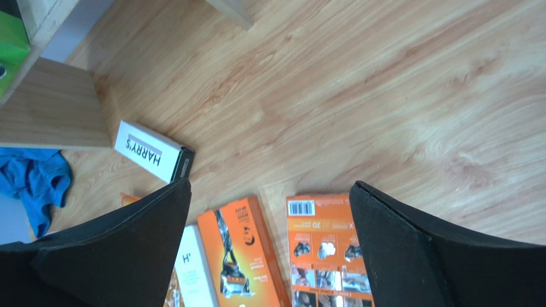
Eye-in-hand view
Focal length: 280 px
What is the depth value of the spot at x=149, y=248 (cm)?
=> 10.0 centimetres
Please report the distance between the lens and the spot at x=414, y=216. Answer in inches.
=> 3.6 inches
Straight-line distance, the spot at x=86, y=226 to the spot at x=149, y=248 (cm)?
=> 2.4 centimetres
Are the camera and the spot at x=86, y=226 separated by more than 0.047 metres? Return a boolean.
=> true
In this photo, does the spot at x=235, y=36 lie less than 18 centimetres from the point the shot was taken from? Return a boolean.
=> false
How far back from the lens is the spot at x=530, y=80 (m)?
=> 0.263 metres
